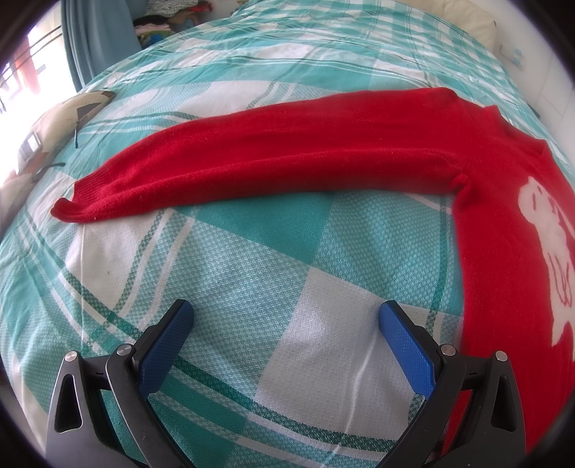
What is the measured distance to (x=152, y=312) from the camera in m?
0.10

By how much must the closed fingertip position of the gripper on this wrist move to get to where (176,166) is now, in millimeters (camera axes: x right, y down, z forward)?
(-76, -86, 7)

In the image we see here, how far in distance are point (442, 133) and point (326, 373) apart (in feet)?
0.66

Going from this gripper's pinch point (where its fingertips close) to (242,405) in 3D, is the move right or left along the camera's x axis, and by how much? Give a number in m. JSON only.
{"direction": "left", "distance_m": 0.019}

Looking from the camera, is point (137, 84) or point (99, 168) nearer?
point (99, 168)

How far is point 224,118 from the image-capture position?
0.516 ft

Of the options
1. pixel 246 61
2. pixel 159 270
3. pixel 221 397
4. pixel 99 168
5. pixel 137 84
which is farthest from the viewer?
pixel 137 84

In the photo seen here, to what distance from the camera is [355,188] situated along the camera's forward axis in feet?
0.41

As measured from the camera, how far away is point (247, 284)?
0.10 metres

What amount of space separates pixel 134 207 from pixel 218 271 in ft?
0.25

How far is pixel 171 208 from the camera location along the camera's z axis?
12.0 centimetres

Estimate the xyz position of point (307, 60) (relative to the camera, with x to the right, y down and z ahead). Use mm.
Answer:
(29, -232, 220)

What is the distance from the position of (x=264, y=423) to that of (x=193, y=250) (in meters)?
0.09

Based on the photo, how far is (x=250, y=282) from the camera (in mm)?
100

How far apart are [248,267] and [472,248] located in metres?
0.13

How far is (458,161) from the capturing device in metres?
0.12

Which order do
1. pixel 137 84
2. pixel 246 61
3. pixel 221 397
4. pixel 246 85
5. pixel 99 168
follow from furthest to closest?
pixel 137 84 > pixel 246 61 > pixel 246 85 > pixel 99 168 > pixel 221 397

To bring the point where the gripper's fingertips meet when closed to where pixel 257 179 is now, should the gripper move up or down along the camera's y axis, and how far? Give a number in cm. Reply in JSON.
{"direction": "up", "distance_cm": 6.8}

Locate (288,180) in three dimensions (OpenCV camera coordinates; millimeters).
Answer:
(2, -33, 122)

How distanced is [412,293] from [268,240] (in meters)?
0.08

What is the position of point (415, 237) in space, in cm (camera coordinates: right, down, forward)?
(7.5, -0.1, 11.2)

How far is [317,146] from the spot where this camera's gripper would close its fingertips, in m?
0.10

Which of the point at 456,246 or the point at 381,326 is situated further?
the point at 456,246

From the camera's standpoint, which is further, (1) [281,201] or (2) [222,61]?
(2) [222,61]

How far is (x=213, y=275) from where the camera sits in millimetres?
103

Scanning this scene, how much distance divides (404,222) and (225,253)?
101 millimetres

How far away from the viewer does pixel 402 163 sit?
12.2cm
